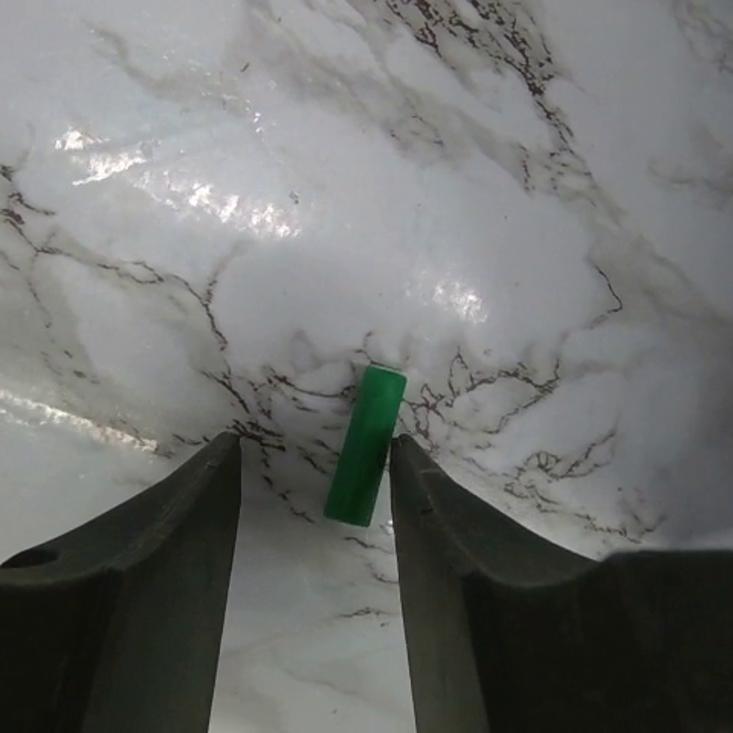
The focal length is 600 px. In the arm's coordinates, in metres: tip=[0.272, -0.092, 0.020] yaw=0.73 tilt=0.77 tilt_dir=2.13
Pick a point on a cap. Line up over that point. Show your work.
Cap: at (365, 443)
Where the gripper would land: (312, 442)
Offset right in the picture ≈ 0.013 m
Offset up in the picture ≈ 0.002 m
Picture right, in the arm's axes = (cos(yaw), sin(yaw)) = (cos(0.73), sin(0.73)) = (0.745, 0.667)
Picture up, in the arm's axes = (-sin(yaw), cos(yaw)) = (-0.667, 0.745)
Move = offset right · picture right + offset up · picture up = 0.013 · (0.745, 0.667) + 0.002 · (-0.667, 0.745) = (0.008, 0.010) m
Target = tip + move = (0.272, -0.092) + (0.008, 0.010) = (0.280, -0.082) m
Distance to move = √(0.008² + 0.010²) = 0.013 m
Lined up to begin with (within 0.02 m)? 0.013 < 0.02, so yes
